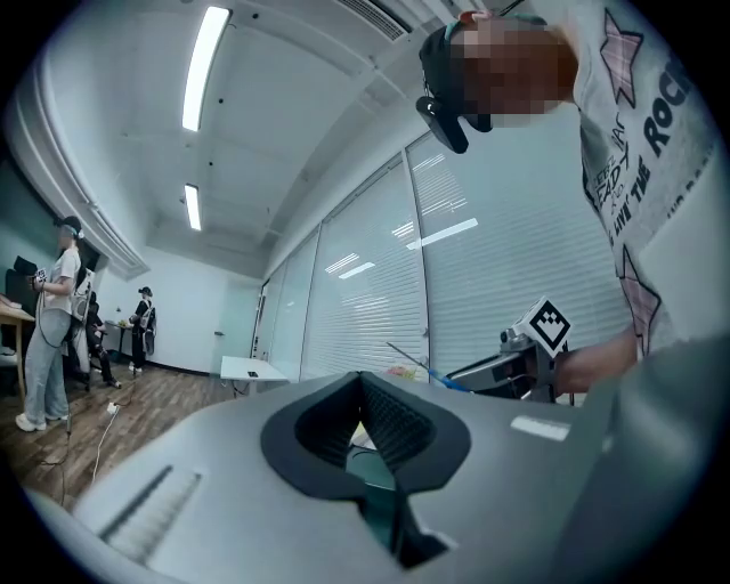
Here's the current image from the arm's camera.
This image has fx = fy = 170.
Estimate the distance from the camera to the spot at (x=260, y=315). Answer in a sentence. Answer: It's about 3.84 metres away.
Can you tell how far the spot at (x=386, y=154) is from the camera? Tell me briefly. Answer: About 1.16 metres from the camera.
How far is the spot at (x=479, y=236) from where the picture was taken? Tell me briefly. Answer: About 0.56 metres.
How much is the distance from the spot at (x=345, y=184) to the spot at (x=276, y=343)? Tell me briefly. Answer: Roughly 2.04 metres.
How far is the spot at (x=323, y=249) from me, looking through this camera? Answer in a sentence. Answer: The spot at (x=323, y=249) sits about 1.59 metres away.
